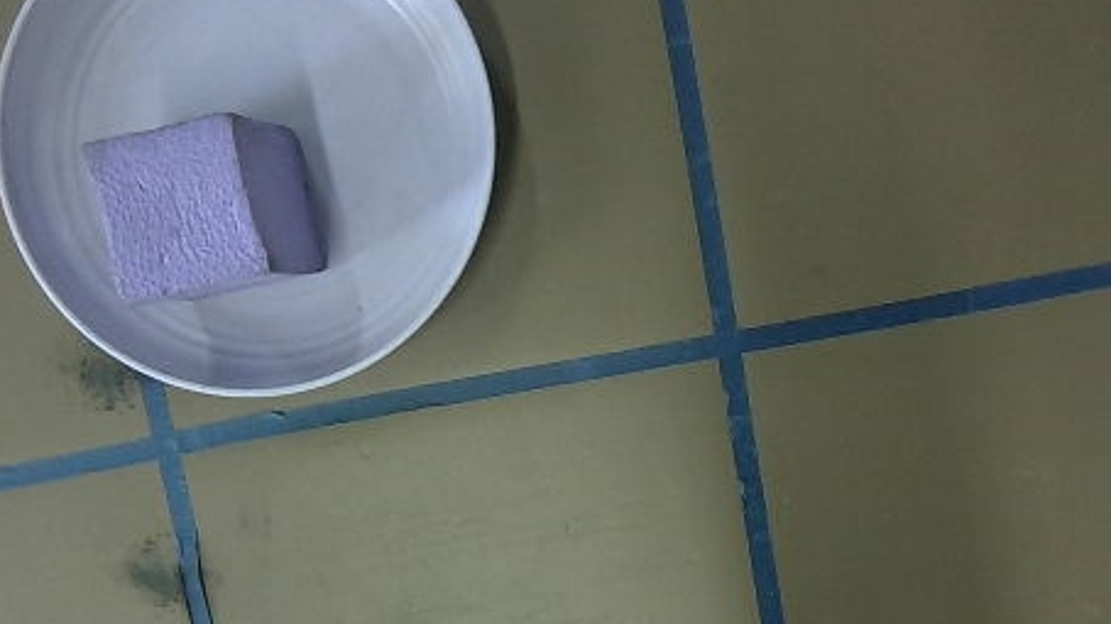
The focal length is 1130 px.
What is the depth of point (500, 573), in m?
0.475
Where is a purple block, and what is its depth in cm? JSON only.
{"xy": [199, 201], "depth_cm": 40.0}
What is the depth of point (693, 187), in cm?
45.3
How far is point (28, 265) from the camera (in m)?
0.442
